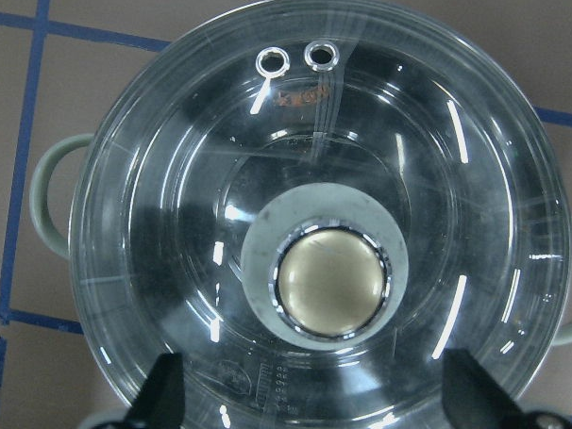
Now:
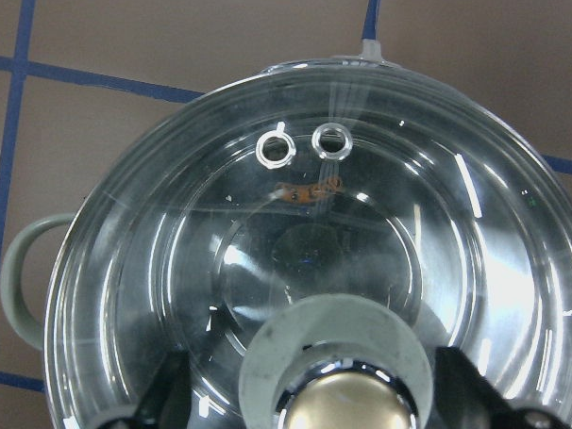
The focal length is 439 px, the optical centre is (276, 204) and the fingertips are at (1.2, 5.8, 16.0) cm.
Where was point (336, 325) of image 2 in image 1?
[324, 207]
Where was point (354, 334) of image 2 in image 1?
[339, 212]
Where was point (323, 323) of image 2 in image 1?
[312, 206]
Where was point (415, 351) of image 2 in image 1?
[393, 231]
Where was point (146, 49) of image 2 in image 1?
[158, 8]
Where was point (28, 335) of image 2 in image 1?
[54, 243]
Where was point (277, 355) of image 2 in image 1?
[274, 235]
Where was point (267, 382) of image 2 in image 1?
[265, 259]
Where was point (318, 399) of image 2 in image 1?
[307, 252]
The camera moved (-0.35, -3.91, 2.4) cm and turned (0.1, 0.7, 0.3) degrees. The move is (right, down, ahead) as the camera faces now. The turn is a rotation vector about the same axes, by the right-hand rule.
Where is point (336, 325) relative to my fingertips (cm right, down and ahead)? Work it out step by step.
Match in image 1: (324, 207)
Lens distortion: small
Without the rotation = (324, 207) rotated by (-0.1, -0.7, -0.3) degrees = (319, 208)
Disparity in y = 208 - 325 = -117 px
Pixels from centre = 208 - 204 = 4 px
Depth = (focal length * move down - pixels from centre * move ahead) / disparity = (439 * (-3.91) - 4 * 2.4) / (-117) = (-1716.49 - 9.6) / (-117) = -1726.09 / (-117) = 14.8 cm
Right of the camera = (x - centre x) * depth / focal length = (336 - 276) * 14.8 / 439 = 2.0 cm
Down from the camera = (y - centre y) * depth / focal length = (325 - 204) * 14.8 / 439 = 4.1 cm
From the fingertips = (right, down, depth) - fingertips = (2.0, 4.1, 14.8) - (1.2, 5.8, 16.0) = (0.8, -1.7, -1.2) cm
Between the fingers? maybe
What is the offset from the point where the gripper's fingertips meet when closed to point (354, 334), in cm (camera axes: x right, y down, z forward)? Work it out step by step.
Match in image 1: (339, 212)
Lens distortion: small
Without the rotation = (339, 212) rotated by (-0.1, -0.7, -0.3) degrees = (334, 212)
Disparity in y = 212 - 334 = -122 px
Pixels from centre = 212 - 204 = 8 px
Depth = (focal length * move down - pixels from centre * move ahead) / disparity = (439 * (-3.91) - 8 * 2.4) / (-122) = (-1716.49 - 19.2) / (-122) = -1735.69 / (-122) = 14.2 cm
Right of the camera = (x - centre x) * depth / focal length = (354 - 276) * 14.2 / 439 = 2.5 cm
Down from the camera = (y - centre y) * depth / focal length = (334 - 204) * 14.2 / 439 = 4.2 cm
From the fingertips = (right, down, depth) - fingertips = (2.5, 4.2, 14.2) - (1.2, 5.8, 16.0) = (1.3, -1.6, -1.8) cm
Between the fingers? maybe
